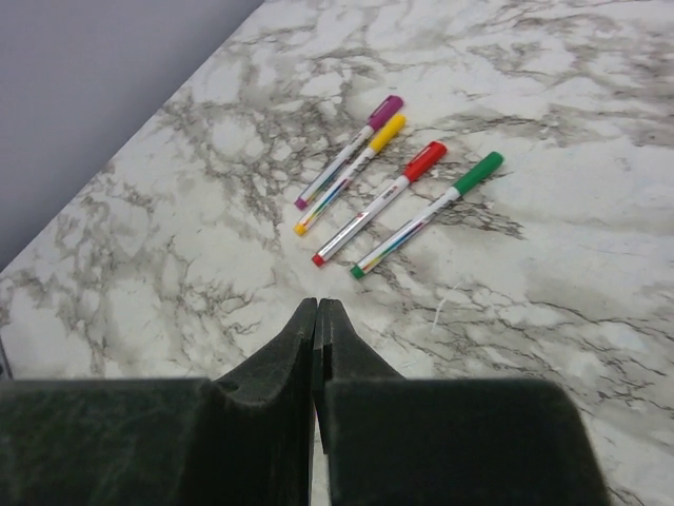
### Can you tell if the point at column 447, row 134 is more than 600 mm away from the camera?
Nope

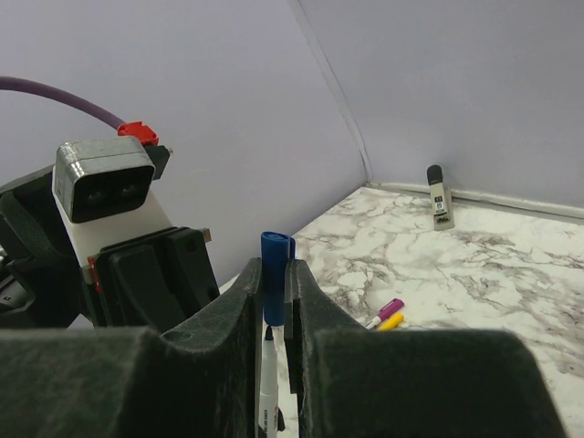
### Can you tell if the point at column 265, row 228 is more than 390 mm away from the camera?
Yep

